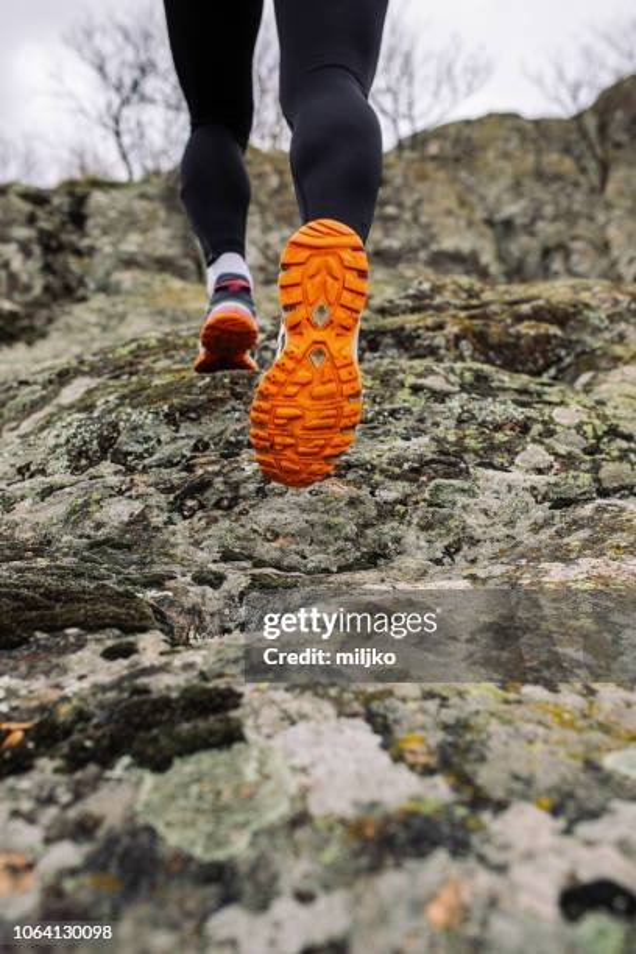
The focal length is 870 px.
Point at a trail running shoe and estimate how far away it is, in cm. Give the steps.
Pixel: (312, 356)
Endpoints: (296, 487), (334, 222)
Apparent span = √((334 - 296)² + (487 - 222)²) = 268 px
Real span ≈ 27.5 cm
Distance = focal length × real span / apparent span = 870 × 27.5 / 268 = 89.3 cm
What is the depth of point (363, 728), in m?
0.633
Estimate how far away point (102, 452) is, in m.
1.287
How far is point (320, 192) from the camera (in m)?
0.927
